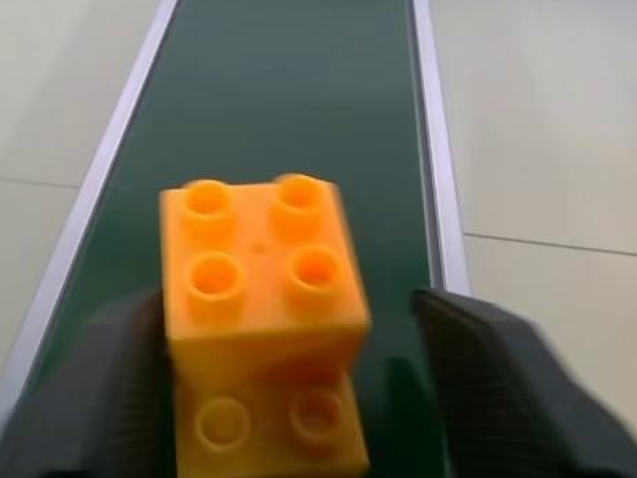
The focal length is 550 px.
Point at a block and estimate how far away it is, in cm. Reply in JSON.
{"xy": [262, 327], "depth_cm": 8.4}
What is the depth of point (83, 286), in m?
0.110
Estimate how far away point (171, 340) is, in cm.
8.5
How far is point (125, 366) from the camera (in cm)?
7.9
